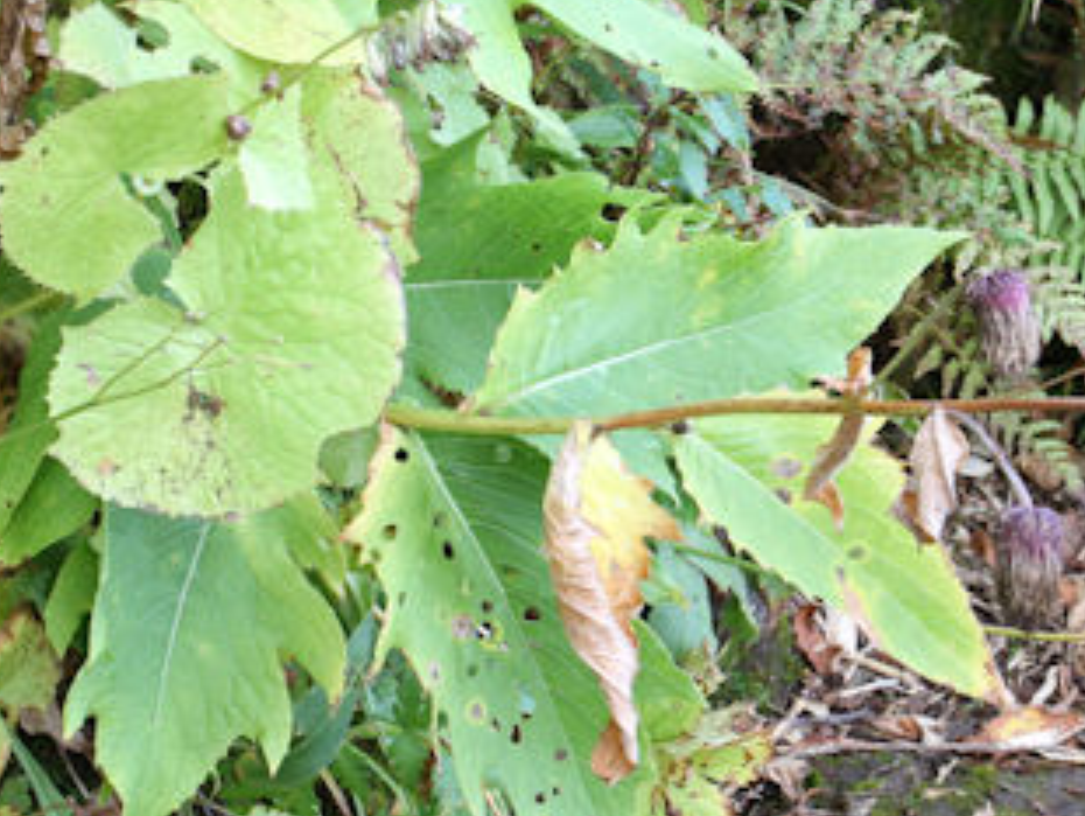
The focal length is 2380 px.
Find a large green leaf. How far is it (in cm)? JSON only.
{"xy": [698, 316], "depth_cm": 92.0}
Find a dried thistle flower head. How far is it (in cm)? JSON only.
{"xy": [1030, 565], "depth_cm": 107.9}
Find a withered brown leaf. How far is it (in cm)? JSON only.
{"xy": [603, 576], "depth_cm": 83.4}
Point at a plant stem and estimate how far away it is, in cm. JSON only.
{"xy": [729, 411], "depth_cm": 82.4}
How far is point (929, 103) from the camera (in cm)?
160.5
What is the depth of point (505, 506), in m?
0.928
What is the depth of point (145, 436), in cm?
82.9
